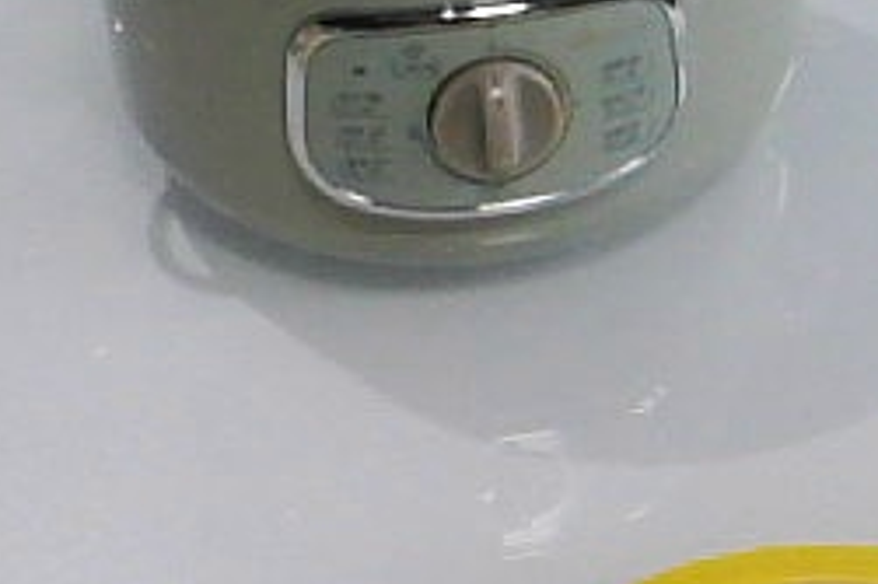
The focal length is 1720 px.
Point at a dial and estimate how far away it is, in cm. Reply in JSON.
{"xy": [484, 120], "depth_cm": 50.6}
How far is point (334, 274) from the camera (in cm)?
59.8
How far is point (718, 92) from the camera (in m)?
0.546
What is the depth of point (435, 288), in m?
0.588
